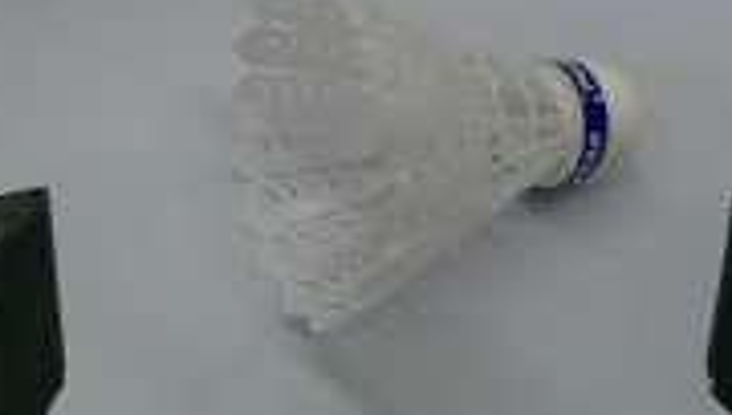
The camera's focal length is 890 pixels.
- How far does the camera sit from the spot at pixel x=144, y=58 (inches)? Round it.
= 8
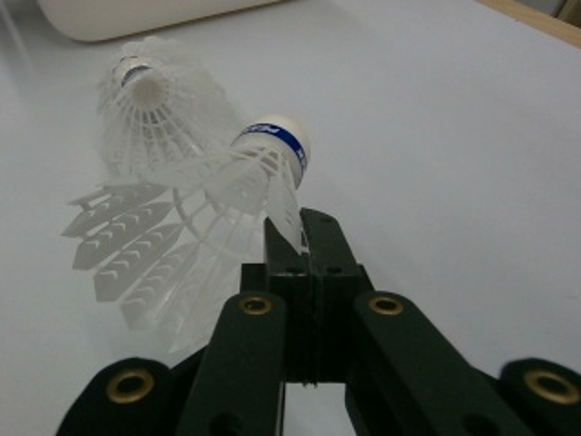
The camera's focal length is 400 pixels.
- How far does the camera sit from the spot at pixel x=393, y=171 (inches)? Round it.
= 9
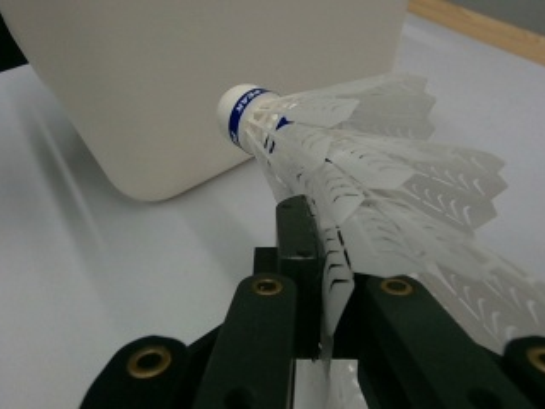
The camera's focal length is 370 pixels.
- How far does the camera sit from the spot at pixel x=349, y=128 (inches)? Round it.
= 6
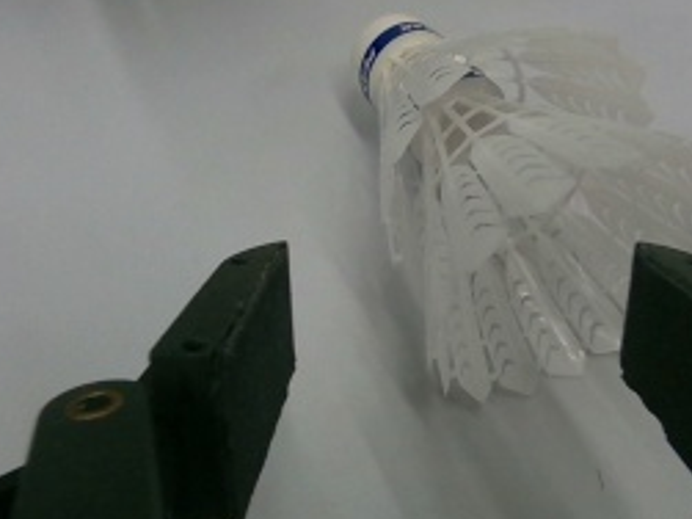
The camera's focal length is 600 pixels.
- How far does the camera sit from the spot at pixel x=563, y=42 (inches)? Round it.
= 5
